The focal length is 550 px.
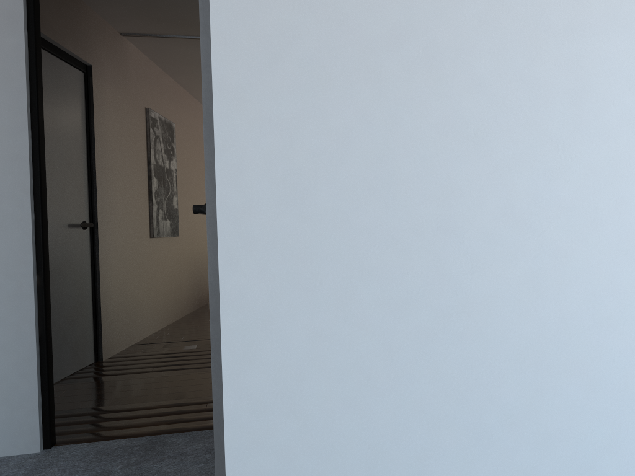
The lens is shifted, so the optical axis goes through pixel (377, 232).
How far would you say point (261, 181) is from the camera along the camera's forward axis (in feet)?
3.25

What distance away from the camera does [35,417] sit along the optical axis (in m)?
2.26

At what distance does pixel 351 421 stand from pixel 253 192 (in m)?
0.46

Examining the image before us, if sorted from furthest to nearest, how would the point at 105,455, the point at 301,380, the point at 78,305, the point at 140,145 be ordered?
the point at 140,145 → the point at 78,305 → the point at 105,455 → the point at 301,380

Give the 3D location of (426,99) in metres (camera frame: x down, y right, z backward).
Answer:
(-0.25, 0.09, -1.01)

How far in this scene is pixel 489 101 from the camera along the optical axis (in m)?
1.02

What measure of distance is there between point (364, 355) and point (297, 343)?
0.41 feet

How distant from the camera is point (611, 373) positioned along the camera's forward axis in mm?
1037

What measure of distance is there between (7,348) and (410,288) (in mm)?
2028

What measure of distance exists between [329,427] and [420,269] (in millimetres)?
336

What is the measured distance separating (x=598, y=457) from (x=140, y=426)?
85.9 inches

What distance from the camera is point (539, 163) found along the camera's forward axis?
1.02 m

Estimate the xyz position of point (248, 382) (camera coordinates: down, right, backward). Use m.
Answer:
(0.27, -0.24, -0.99)

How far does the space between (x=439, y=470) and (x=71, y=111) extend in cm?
360

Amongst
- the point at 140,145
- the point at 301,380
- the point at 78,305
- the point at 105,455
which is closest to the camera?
the point at 301,380

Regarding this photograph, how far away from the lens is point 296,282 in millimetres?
997

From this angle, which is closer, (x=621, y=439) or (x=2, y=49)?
(x=621, y=439)

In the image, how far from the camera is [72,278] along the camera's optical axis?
11.7 feet

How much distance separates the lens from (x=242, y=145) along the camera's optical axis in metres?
0.99

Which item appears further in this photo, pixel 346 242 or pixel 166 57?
pixel 166 57

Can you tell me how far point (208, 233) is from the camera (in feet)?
5.15

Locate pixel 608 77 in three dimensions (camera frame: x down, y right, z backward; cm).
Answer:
(-29, 44, -103)

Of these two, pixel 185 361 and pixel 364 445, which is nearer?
pixel 364 445
